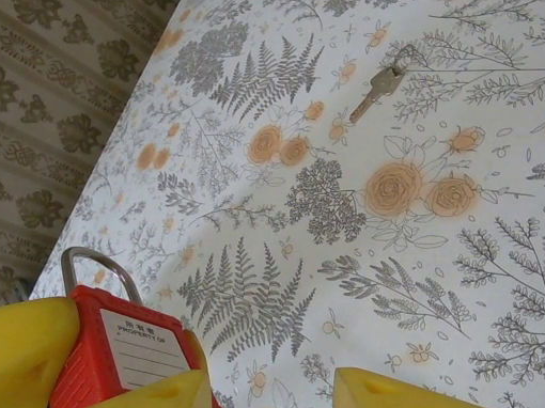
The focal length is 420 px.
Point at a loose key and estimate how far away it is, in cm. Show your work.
Location: (382, 80)
Edge pixels: (349, 118), (399, 69)
Size in the image = √((399 − 349)² + (118 − 69)²) = 70 px
Physical size ≈ 5.1 cm
Distance from the camera = focal length × physical size / size in the image = 420 × 5.1 / 70 = 30.6 cm
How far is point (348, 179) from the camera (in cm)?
31.4
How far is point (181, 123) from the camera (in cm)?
51.5
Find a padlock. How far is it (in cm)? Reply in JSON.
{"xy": [120, 359], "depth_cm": 10.1}
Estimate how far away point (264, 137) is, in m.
0.40
